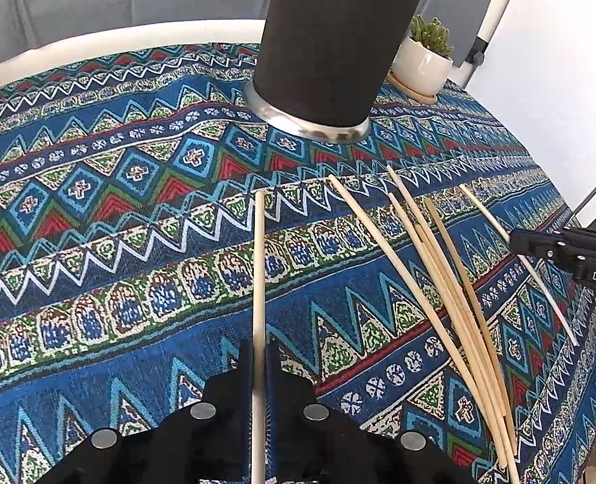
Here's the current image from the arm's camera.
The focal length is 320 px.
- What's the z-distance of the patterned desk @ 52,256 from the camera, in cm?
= 12.3
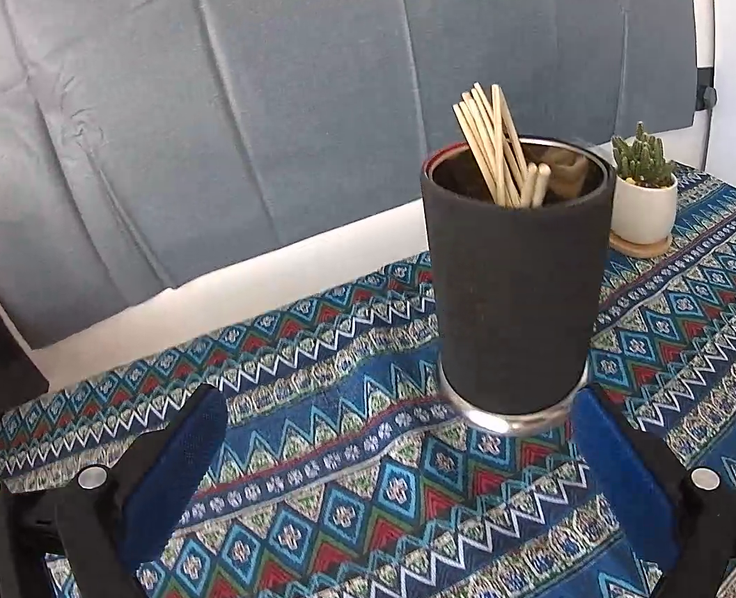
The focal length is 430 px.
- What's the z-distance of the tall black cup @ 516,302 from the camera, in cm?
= 21.3
